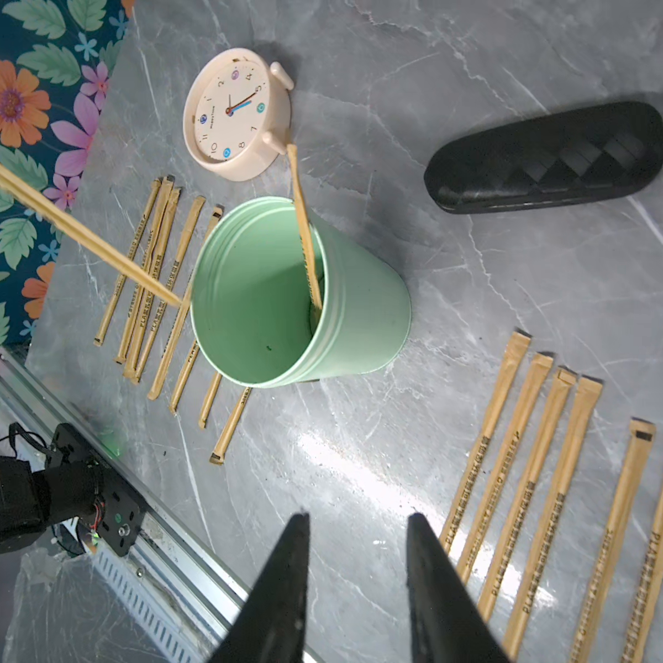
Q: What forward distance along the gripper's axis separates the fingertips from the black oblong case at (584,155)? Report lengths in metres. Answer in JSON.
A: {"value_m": 0.219}
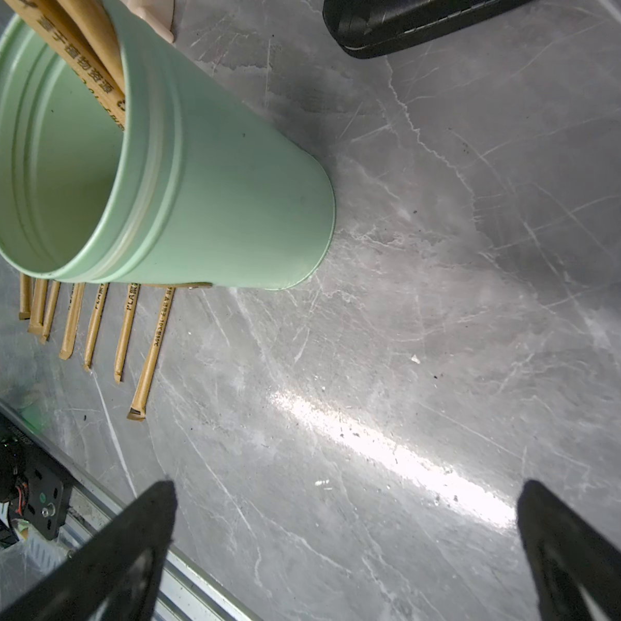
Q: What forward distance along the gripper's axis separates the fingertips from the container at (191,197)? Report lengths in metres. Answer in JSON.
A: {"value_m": 0.077}
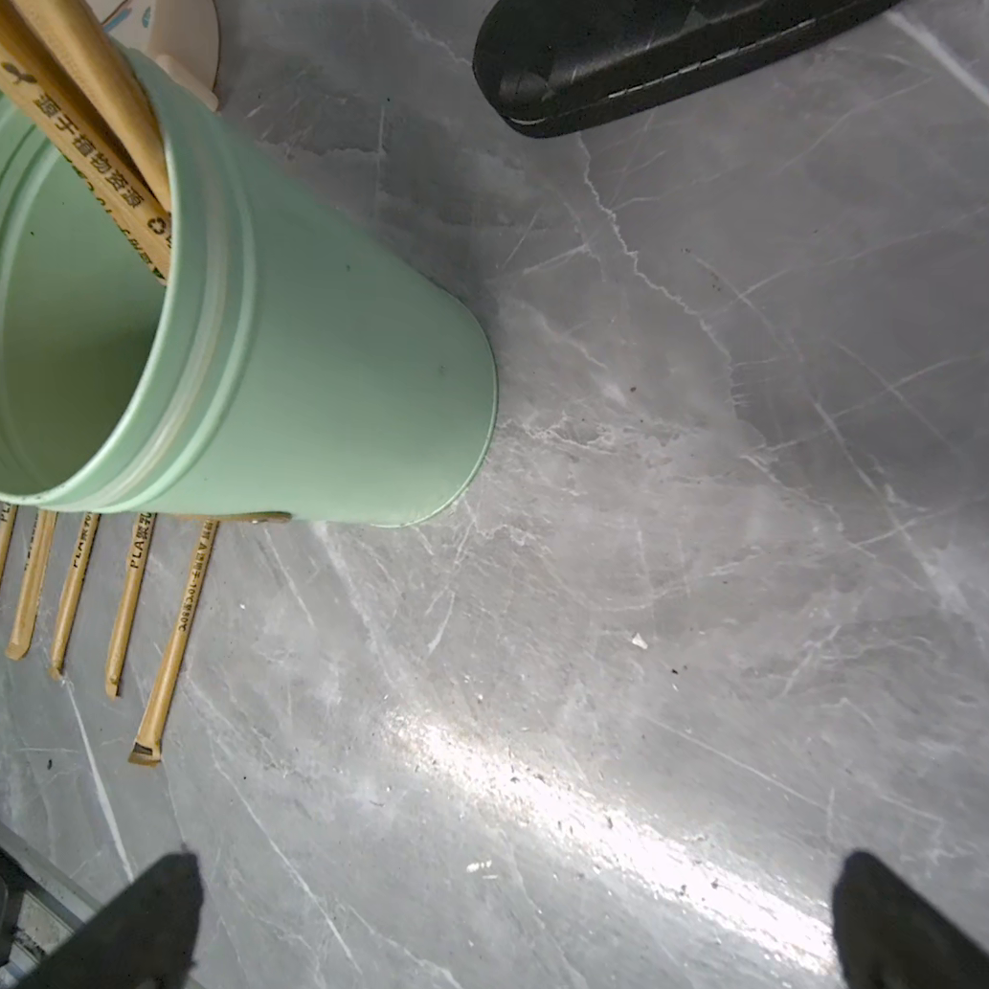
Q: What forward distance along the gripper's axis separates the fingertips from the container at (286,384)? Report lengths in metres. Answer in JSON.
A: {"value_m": 0.099}
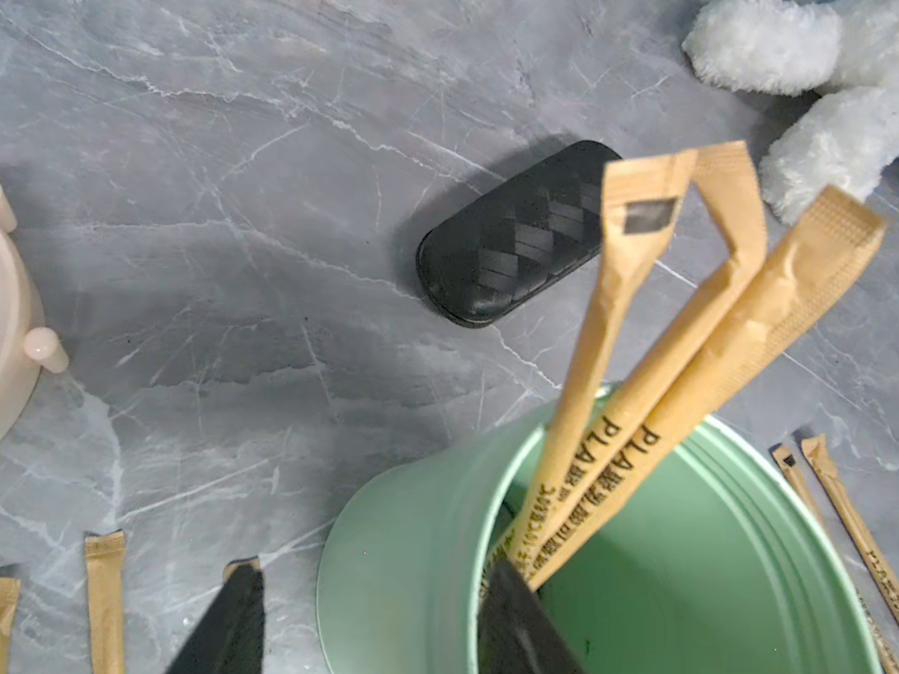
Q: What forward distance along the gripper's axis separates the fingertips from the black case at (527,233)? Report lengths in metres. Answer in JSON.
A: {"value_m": 0.212}
